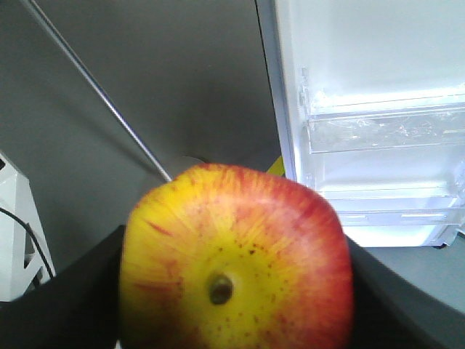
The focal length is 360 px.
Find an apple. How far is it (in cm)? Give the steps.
Position in the image: (236, 258)
Endpoints: (122, 256), (349, 256)
Apparent size = 349 - 122 = 227 px
Real size ≈ 5.7 cm
Depth = focal length · real size / apparent size = 360 · 5.7 / 227 = 9.0 cm
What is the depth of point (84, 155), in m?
1.55
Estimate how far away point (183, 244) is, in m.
0.09
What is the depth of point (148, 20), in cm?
191.3
